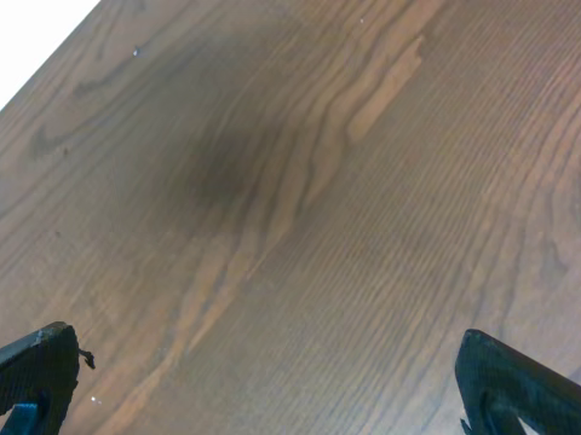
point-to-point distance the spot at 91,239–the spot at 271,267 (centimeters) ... 17.6
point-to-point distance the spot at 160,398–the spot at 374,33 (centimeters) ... 37.3
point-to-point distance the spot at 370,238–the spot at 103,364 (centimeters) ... 24.8
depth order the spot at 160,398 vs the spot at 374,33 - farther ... spot at 374,33
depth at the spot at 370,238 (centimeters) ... 32.0
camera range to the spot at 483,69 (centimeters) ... 34.5
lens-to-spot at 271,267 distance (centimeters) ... 32.5
